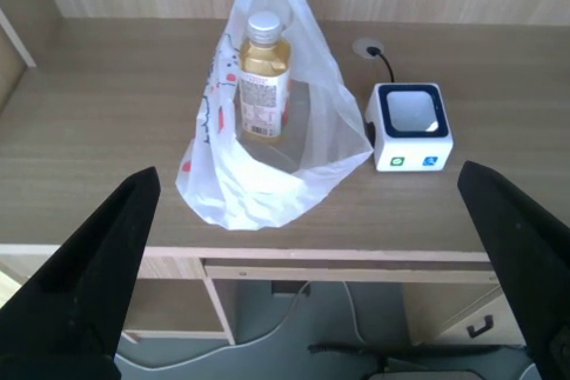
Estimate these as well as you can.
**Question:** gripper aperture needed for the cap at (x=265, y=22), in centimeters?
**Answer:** 3.8 cm

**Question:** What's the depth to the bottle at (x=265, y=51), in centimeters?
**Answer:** 45.3 cm

